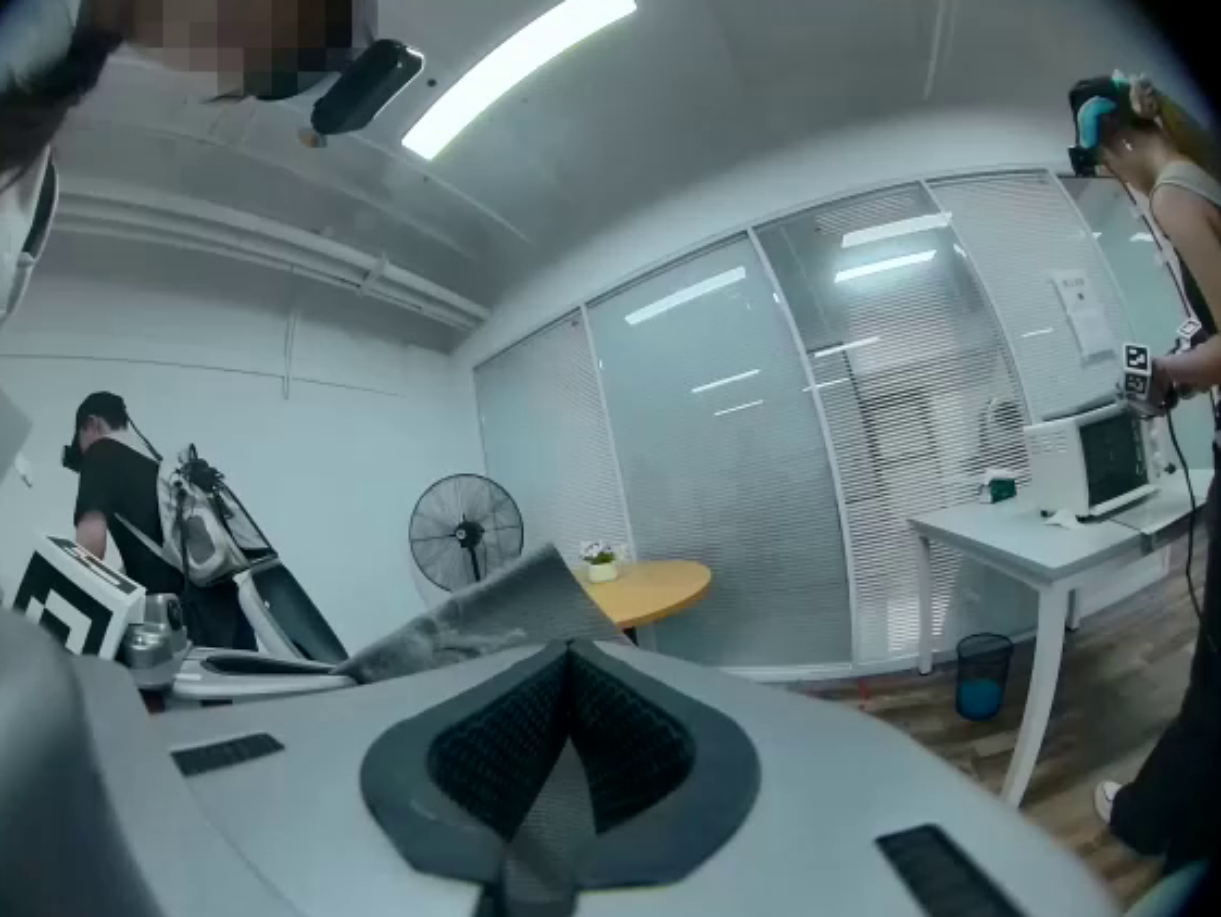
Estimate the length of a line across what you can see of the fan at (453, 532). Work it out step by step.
Physical size ≈ 71.8 cm
Edge pixels: (414, 552), (513, 503)
Apparent size = √((513 - 414)² + (552 - 503)²) = 110 px
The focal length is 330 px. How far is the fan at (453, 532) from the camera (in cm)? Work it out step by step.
Distance = focal length × physical size / apparent size = 330 × 71.8 / 110 = 215.4 cm
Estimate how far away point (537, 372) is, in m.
2.208
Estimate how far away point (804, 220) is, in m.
1.253
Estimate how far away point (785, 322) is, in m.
1.373
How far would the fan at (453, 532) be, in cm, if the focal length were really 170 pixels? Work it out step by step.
Distance = focal length × physical size / apparent size = 170 × 71.8 / 110 = 111.0 cm
